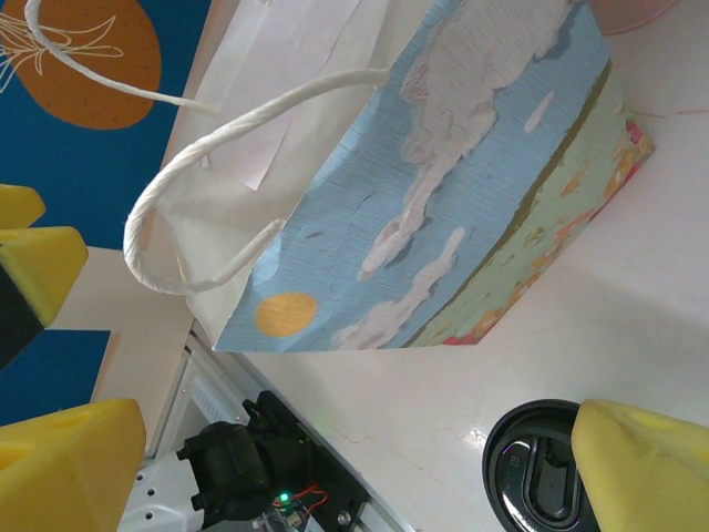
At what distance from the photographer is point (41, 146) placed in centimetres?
48.2

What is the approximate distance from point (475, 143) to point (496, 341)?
0.781 feet

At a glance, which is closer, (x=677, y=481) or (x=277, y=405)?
(x=677, y=481)

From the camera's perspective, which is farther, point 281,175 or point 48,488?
point 281,175

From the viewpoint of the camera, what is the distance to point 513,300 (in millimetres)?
367

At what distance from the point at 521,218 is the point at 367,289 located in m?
0.103

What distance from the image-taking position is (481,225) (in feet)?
0.767

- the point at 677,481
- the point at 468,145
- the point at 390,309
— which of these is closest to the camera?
the point at 677,481

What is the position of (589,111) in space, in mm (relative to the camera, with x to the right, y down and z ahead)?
(122, -80, 222)

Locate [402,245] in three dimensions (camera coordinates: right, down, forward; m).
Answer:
(0.024, -0.010, 0.211)

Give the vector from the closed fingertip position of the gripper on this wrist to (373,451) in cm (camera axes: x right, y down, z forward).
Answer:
(2.1, 16.1, 36.1)

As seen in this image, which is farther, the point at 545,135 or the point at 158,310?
the point at 158,310

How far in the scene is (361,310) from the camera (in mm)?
231

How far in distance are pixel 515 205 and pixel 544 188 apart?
0.021 meters

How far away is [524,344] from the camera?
367mm

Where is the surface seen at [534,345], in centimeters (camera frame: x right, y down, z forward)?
(15.2, 6.6, 36.1)

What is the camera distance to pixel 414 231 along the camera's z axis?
20.8 cm

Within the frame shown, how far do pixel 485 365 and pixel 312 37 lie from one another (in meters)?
0.296

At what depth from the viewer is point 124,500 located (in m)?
0.089

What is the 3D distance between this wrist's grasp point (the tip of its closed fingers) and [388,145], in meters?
0.108

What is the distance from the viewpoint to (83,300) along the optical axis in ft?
1.912

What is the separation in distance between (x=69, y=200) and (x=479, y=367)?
503mm

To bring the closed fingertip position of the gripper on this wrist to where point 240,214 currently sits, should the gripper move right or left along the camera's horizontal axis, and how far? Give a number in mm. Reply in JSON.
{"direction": "left", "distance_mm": 67}

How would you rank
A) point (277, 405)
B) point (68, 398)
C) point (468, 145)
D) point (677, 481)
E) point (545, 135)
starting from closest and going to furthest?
point (677, 481) → point (468, 145) → point (545, 135) → point (277, 405) → point (68, 398)

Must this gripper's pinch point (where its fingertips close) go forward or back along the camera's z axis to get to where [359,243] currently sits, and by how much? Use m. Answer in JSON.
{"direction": "forward", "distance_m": 0.101}

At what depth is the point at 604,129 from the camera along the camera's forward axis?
0.241 meters

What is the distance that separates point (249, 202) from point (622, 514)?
230 mm
